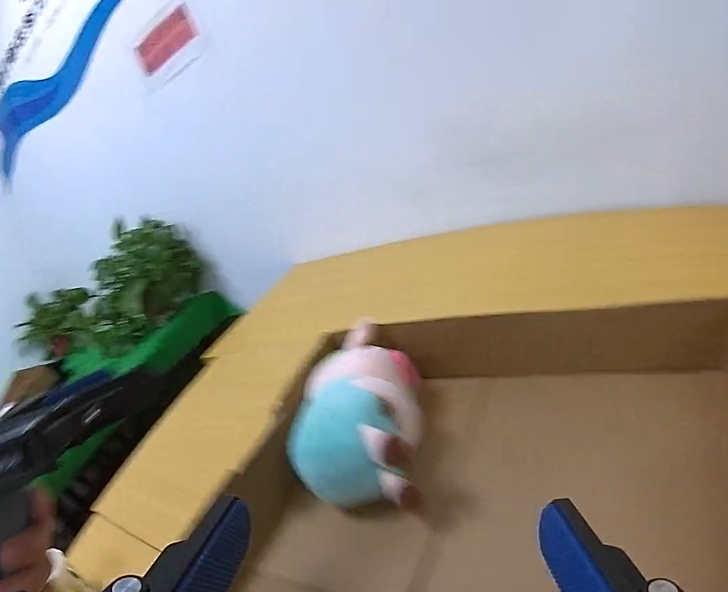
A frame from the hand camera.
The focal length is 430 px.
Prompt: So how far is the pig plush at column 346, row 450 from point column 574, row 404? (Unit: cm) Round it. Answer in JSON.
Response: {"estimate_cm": 21}

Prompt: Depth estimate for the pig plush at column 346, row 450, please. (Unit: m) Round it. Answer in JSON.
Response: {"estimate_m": 0.30}

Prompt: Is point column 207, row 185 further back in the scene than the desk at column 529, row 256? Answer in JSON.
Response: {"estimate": true}

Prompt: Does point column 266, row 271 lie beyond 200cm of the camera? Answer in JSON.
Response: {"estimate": false}

